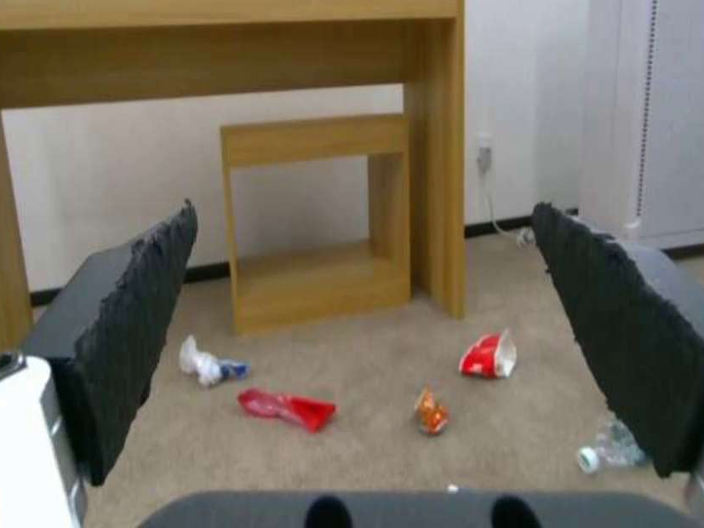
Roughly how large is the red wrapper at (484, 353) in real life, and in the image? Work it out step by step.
Physical span ≈ 12.3 cm
Endpoints: (465, 353), (516, 353)
Span in the image = 516 - 465 = 51 px
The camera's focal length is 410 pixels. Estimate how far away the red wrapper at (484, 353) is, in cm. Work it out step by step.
Distance from the camera = focal length * physical span / span in the image = 410 * 12.3 / 51 = 98.9 cm
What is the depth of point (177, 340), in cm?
125.5
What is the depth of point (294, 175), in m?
1.731
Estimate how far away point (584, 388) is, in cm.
94.5
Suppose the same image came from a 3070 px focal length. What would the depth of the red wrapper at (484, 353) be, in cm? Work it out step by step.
Distance from the camera = focal length * physical span / span in the image = 3070 * 12.3 / 51 = 740.4 cm
